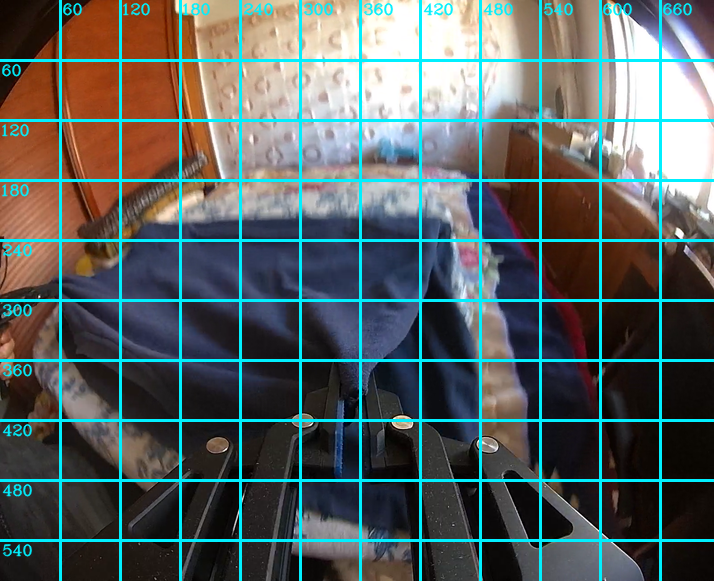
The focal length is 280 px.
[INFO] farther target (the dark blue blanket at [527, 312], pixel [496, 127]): pixel [496, 127]
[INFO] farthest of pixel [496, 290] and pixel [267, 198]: pixel [496, 290]
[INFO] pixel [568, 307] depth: 52 cm
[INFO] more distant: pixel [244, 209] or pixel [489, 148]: pixel [489, 148]
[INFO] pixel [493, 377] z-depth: 45 cm
